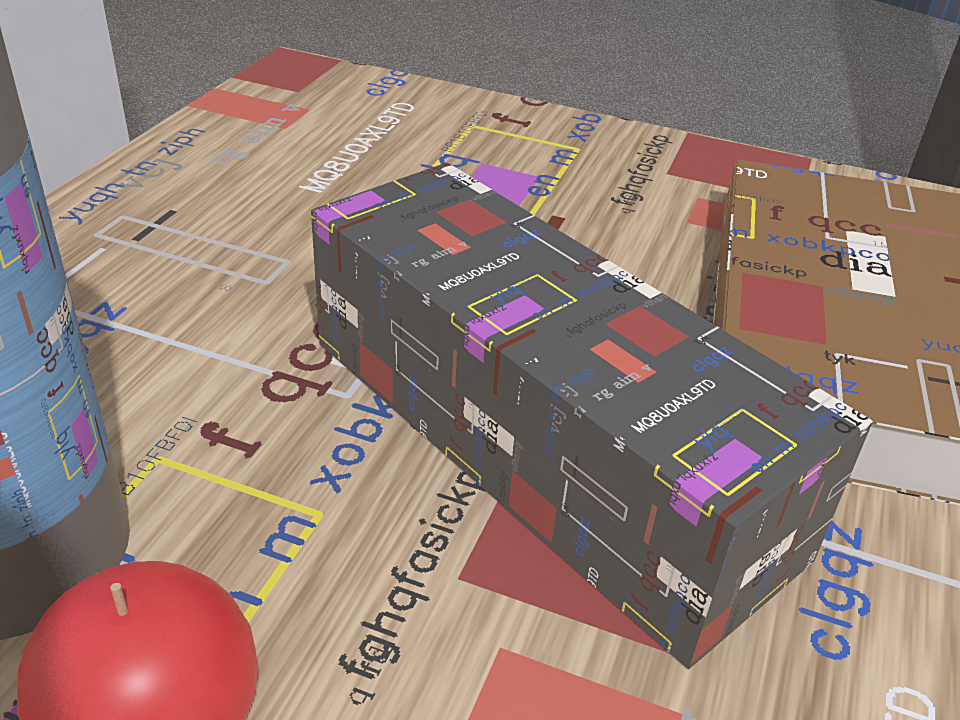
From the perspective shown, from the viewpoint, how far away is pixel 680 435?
0.29m

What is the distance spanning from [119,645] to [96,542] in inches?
3.14

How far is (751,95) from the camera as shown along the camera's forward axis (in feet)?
9.29

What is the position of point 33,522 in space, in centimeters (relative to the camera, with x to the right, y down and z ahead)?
(-13.2, 4.8, 28.4)

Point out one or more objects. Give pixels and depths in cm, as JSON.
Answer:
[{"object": "box", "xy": [585, 401], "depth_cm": 30.2}]

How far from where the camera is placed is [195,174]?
54.5 centimetres

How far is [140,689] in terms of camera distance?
23.7 cm

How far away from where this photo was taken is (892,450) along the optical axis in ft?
1.21

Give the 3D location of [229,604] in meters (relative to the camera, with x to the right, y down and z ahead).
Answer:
(-0.069, 0.068, 0.266)

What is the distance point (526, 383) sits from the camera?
12.46 inches

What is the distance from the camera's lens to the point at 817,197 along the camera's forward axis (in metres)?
0.49

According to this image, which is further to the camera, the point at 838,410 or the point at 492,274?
the point at 492,274

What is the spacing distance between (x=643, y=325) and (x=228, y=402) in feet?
0.57

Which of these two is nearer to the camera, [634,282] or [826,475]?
[826,475]

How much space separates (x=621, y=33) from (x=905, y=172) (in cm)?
110.7

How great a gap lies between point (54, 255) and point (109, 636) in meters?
0.10

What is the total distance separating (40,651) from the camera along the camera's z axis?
0.24 metres
